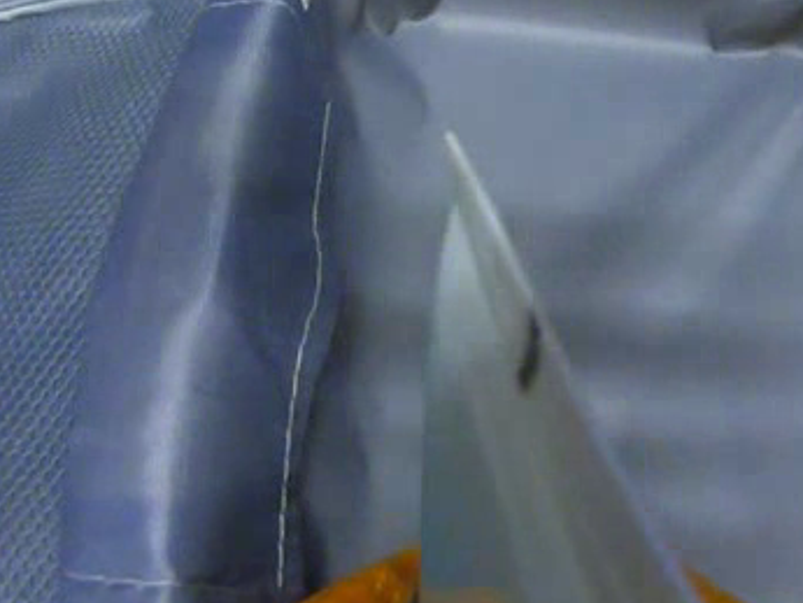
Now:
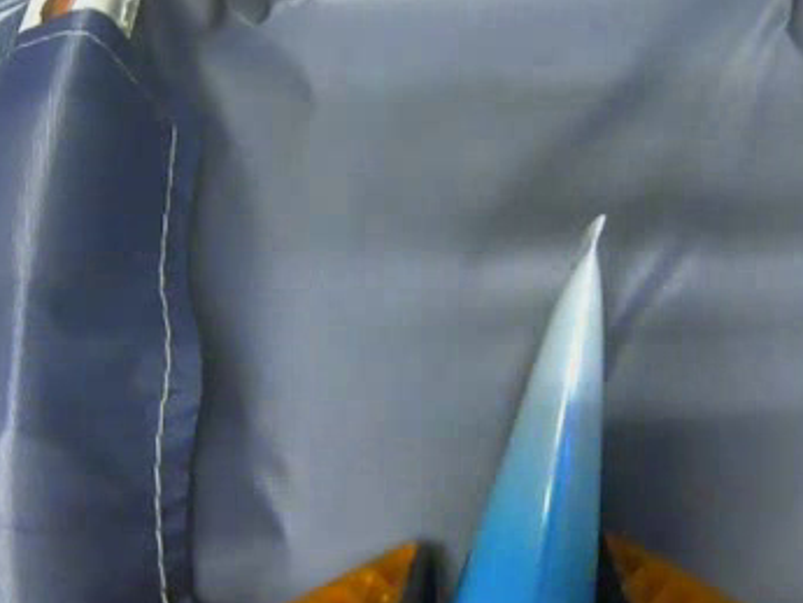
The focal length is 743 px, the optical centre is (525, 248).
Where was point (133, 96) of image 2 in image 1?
[306, 67]
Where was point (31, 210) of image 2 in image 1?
[228, 138]
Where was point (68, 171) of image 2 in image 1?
[260, 114]
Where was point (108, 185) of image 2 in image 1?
[284, 135]
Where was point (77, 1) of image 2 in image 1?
out of view
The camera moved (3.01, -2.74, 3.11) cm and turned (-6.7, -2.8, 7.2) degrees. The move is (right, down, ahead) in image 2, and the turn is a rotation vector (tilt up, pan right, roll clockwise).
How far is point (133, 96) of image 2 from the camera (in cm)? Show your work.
Same point in image 1: (306, 67)
Lens distortion: too large to triangulate
Estimated depth ≈ 14.3 cm
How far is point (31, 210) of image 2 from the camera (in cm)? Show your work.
Same point in image 1: (228, 138)
Lens distortion: too large to triangulate
Estimated depth ≈ 11.2 cm
